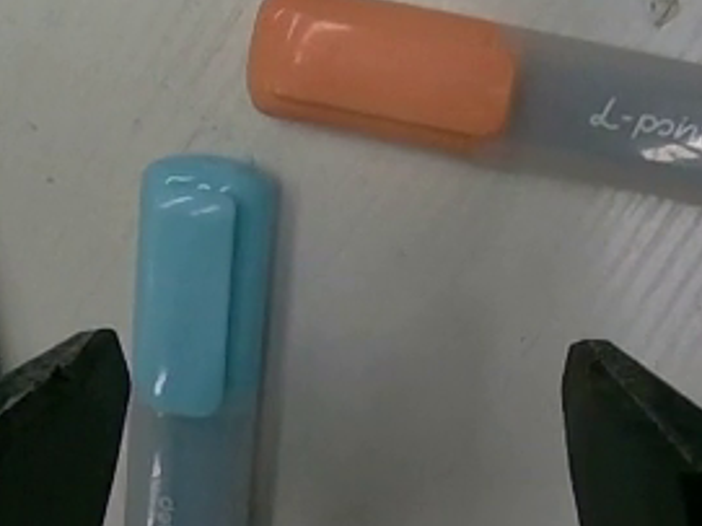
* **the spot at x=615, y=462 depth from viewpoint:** 12 cm.
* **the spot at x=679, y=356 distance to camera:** 19 cm.
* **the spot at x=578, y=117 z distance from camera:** 17 cm.
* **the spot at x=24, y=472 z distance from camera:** 11 cm.
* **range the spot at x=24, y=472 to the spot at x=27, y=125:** 10 cm.
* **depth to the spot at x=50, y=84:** 19 cm.
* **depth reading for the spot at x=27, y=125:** 19 cm.
